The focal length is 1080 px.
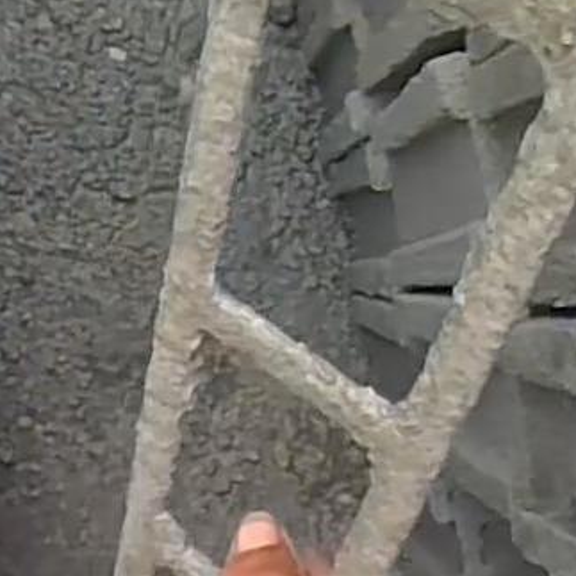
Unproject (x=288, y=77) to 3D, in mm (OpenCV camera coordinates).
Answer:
(0, -159, 822)

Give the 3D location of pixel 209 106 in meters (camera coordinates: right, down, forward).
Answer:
(-0.017, -0.041, 0.244)

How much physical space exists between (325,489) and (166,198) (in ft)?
0.831

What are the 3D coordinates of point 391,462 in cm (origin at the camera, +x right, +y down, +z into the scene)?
(2.6, 4.4, 26.7)

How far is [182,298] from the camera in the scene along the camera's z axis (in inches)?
11.16

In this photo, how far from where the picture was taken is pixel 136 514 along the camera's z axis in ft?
1.164

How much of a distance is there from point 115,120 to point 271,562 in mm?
531

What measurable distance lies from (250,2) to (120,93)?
60.7cm

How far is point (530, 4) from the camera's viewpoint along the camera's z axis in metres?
0.188

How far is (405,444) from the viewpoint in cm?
26.1

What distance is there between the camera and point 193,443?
81.4 centimetres

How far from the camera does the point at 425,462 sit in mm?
258

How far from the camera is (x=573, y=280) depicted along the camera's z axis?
35.6cm

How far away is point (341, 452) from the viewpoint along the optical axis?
0.832m

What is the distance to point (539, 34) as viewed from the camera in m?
0.189

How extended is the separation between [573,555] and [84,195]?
1.750 feet
